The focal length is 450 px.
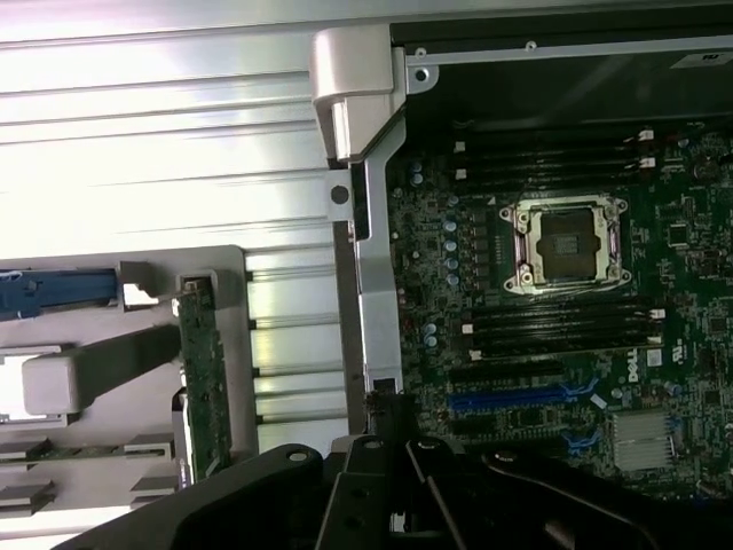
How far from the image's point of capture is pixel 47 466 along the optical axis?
363mm

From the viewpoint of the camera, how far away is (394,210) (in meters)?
0.350

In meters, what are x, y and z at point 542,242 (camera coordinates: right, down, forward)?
(0.138, -0.030, 0.350)

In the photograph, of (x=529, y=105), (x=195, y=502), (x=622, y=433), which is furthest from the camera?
(x=622, y=433)

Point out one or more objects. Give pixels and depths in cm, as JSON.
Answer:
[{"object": "gpu", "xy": [203, 379], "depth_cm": 30.8}, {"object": "processor socket", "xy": [569, 243], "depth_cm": 35.0}]

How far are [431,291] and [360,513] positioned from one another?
28.1 centimetres

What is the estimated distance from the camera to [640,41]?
0.202m

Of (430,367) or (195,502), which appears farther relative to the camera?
(430,367)

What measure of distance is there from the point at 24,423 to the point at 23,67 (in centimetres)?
28.6

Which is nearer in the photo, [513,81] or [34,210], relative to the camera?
[513,81]

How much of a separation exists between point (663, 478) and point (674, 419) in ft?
0.159

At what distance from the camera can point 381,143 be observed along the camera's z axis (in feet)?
0.706

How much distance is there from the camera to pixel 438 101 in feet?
0.925

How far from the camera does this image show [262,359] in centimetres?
37.0

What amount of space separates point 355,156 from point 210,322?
180 mm

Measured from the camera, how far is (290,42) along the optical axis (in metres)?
0.359

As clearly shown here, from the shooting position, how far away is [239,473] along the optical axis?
93 millimetres

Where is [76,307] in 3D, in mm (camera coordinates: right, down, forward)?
(-188, 18, 290)
